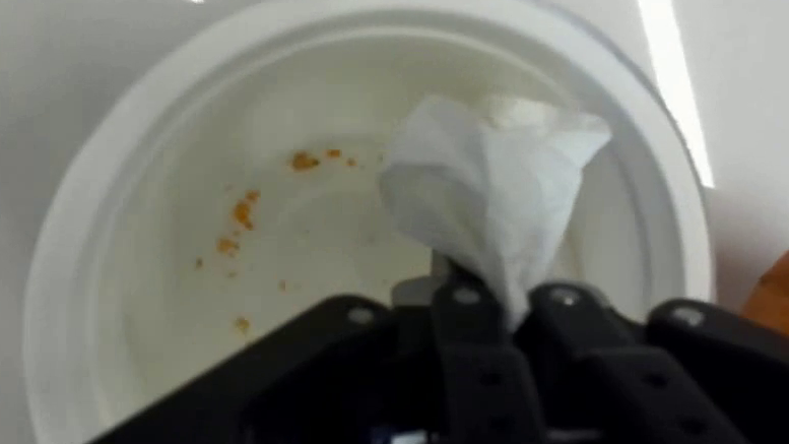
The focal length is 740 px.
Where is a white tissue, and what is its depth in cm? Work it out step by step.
Location: (481, 173)
Edge pixels: (388, 148), (566, 228)
Span in pixels = √((566 - 388)² + (228 - 148)²) = 195 px
Physical span ≈ 3.8 cm
Distance from the camera = focal length × physical span / span in pixels = 740 × 3.8 / 195 = 14.4 cm
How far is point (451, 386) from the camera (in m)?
0.094
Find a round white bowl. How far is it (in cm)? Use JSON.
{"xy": [301, 79], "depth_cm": 20.1}
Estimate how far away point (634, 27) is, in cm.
22.3
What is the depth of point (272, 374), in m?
0.105
